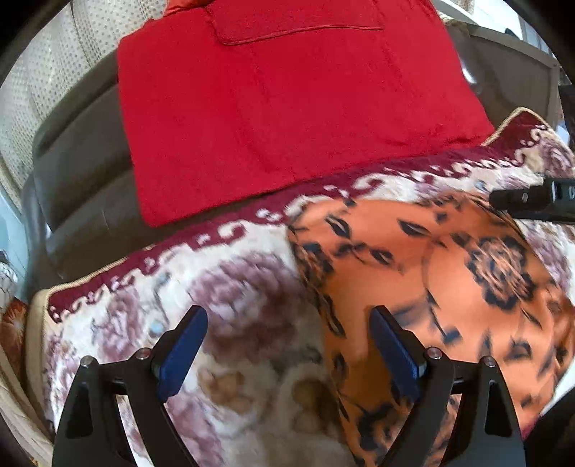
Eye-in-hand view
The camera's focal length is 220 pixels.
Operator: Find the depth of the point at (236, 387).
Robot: I'd estimate 17.3 centimeters.
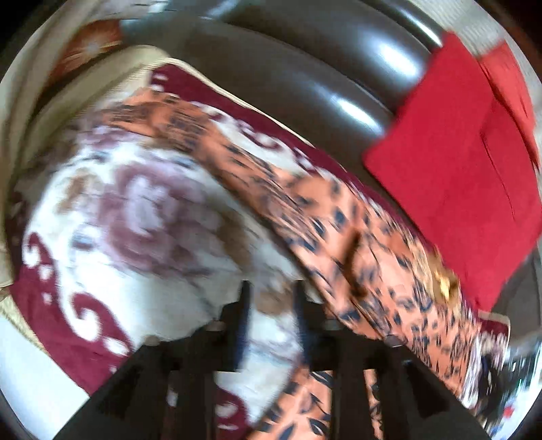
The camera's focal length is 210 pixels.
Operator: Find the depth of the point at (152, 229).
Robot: I'd estimate 18.0 centimeters.
